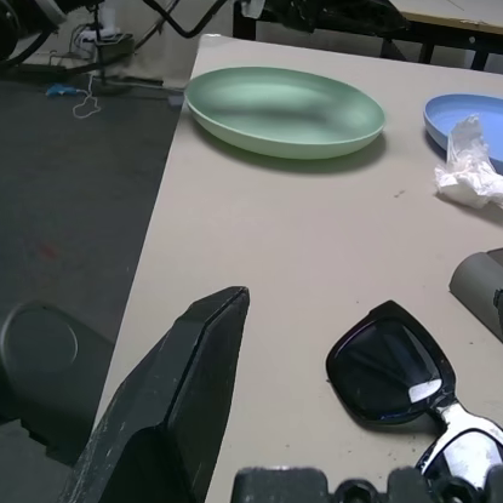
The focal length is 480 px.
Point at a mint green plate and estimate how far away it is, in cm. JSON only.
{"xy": [264, 109], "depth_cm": 46.8}
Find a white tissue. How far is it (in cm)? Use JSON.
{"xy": [469, 181], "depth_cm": 37.8}
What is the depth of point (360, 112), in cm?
49.3
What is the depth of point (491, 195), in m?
0.370
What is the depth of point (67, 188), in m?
1.579
